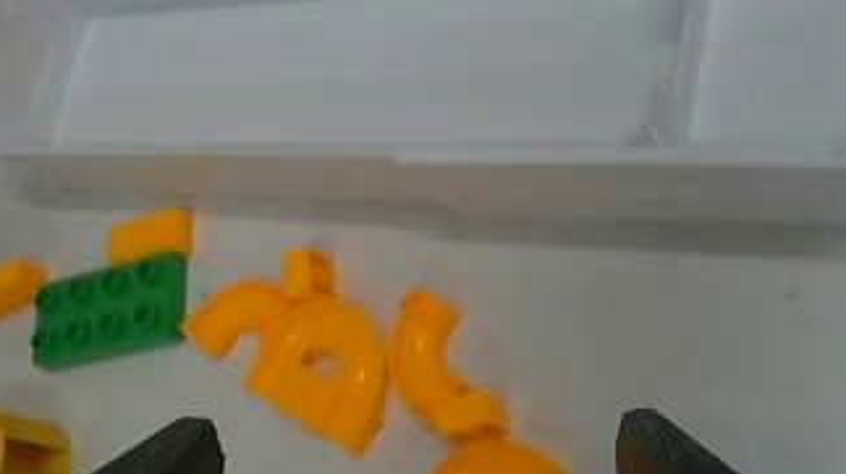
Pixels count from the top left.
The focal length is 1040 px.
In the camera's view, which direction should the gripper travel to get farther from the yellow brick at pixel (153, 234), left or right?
right
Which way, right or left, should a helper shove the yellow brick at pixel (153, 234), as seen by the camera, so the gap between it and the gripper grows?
left
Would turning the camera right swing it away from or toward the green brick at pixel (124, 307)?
away from
